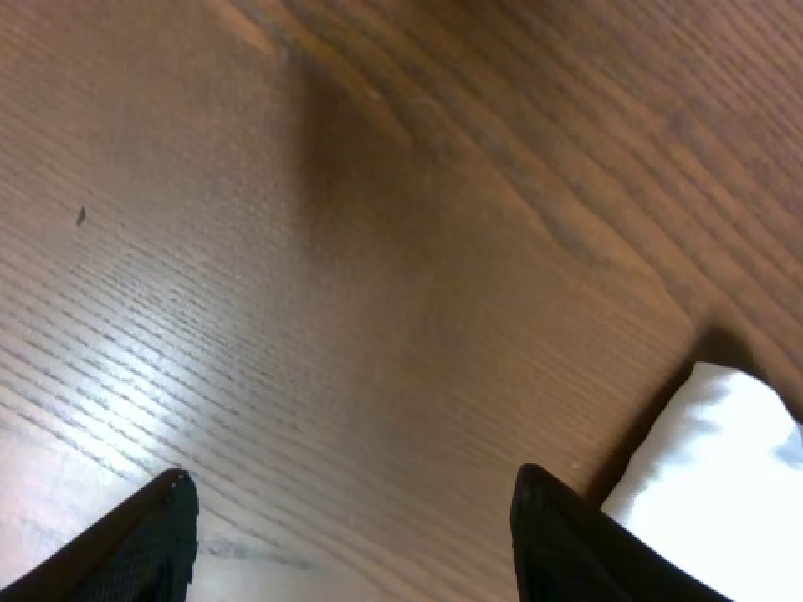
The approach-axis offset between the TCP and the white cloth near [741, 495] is 132 millimetres.
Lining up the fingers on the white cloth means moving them 204 millimetres right and 137 millimetres down.
